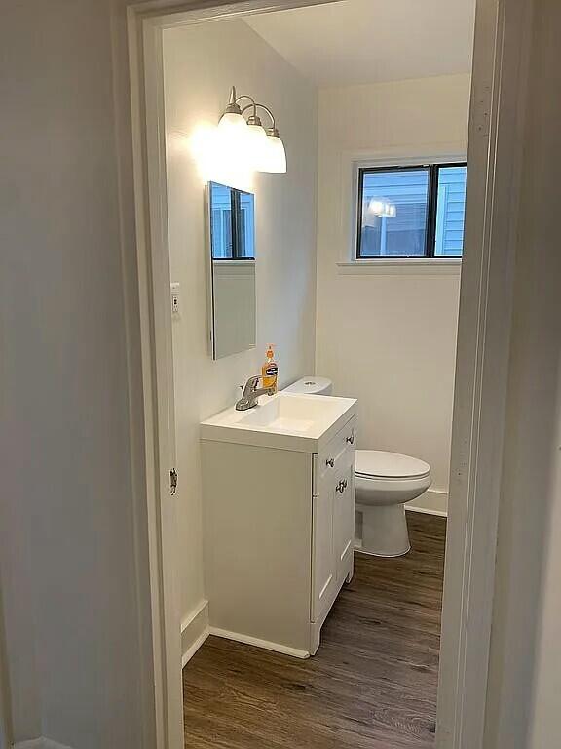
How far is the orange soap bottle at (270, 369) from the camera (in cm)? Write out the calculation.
Endpoints: (270, 344), (269, 393)
Real span ~ 22.5 cm
Span in the image = sqrt((270 - 269)**2 + (393 - 344)**2) = 49 px
Focal length ~ 590 px
Distance = focal length * real span / span in the image = 590 * 22.5 / 49 = 270.9 cm
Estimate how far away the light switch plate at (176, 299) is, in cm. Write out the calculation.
Endpoints: (175, 282), (175, 316)
Real span ~ 11.8 cm
Span in the image = 316 - 282 = 34 px
Distance = focal length * real span / span in the image = 590 * 11.8 / 34 = 204.8 cm
